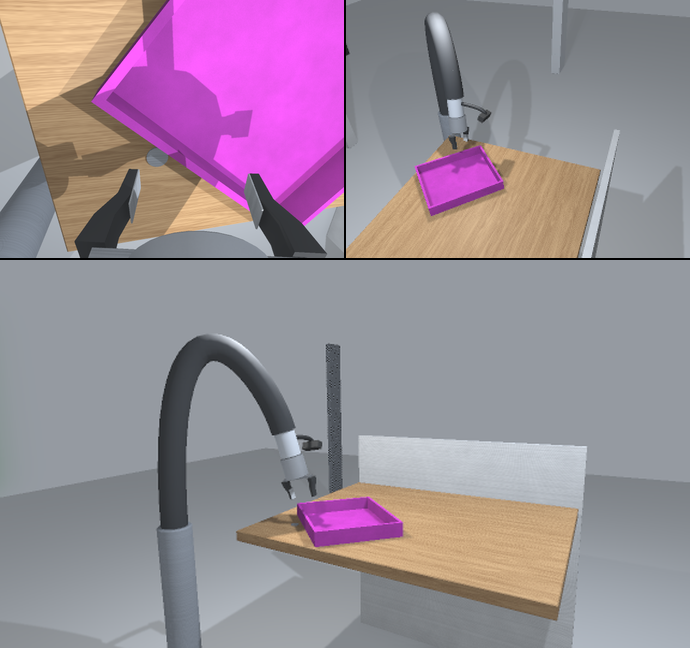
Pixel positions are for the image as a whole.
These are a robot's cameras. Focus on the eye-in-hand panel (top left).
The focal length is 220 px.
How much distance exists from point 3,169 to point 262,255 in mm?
1048

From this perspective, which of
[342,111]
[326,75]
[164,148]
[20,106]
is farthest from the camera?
[20,106]

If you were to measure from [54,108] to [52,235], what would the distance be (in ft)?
3.566

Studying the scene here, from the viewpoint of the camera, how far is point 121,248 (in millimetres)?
1139

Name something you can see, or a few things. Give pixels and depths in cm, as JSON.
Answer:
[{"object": "tray", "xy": [241, 95], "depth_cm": 21.5}, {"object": "coin", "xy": [156, 158], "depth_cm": 22.6}]

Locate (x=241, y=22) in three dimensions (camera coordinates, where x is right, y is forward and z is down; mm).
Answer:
(60, 188, -92)

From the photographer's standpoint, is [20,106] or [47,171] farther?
[20,106]

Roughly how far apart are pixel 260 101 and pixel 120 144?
147 millimetres

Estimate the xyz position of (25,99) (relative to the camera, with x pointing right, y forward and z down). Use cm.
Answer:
(-12.3, 18.3, -2.4)

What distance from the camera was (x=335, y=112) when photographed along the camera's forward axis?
0.801 ft

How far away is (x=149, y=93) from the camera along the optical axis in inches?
7.76

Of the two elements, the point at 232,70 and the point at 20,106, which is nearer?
the point at 232,70

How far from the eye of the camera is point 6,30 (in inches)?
6.38

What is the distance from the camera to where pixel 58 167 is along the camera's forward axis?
212 mm

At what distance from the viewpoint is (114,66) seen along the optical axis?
186 mm

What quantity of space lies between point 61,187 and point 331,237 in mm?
1741

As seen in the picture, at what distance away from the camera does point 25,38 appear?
166 mm

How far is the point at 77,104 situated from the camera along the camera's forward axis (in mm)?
192
